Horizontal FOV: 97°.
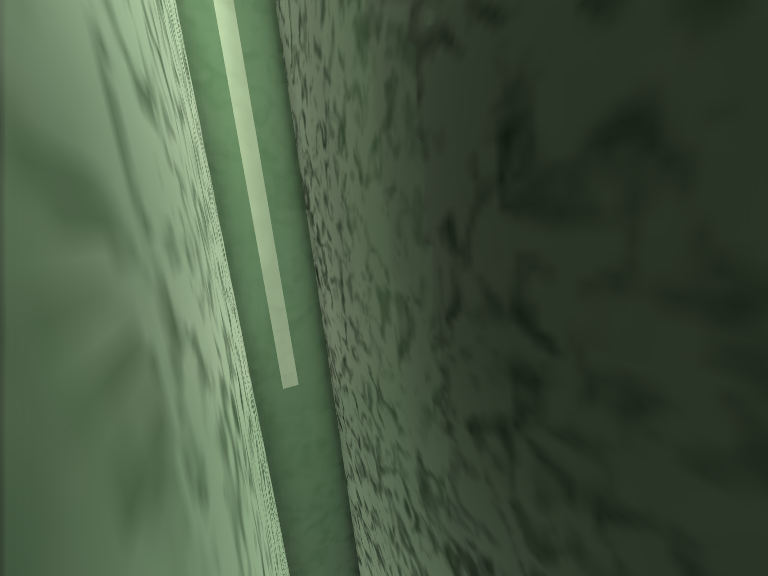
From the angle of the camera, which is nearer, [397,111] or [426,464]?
[397,111]

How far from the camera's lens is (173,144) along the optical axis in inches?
4.80

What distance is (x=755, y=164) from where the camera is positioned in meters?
0.074

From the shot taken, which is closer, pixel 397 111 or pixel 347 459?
pixel 397 111

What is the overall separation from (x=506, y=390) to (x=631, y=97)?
0.123 meters

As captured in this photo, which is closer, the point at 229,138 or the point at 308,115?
the point at 308,115

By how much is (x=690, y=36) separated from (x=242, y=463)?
203 mm

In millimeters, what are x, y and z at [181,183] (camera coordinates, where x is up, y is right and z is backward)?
(38, -74, -123)

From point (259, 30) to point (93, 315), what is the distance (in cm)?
56.2

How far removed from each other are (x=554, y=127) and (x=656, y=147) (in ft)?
0.112

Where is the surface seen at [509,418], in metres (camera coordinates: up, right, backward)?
(-0.063, 0.061, -0.165)

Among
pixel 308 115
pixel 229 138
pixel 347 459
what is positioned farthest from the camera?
pixel 347 459

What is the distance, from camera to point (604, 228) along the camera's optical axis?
0.350 ft

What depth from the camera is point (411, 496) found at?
0.310m

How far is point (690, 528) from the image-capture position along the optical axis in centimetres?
9.9

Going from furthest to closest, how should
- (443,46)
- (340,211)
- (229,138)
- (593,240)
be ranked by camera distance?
1. (229,138)
2. (340,211)
3. (443,46)
4. (593,240)

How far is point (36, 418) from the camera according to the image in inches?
0.87

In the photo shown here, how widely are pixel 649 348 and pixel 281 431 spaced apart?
54.7 centimetres

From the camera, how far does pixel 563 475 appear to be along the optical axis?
140 millimetres

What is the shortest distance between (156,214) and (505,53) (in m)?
0.133

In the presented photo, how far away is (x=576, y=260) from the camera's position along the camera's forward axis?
0.117m

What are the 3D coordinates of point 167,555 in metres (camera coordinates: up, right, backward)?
(-0.032, -0.026, -0.040)

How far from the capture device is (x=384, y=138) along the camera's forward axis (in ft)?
0.766
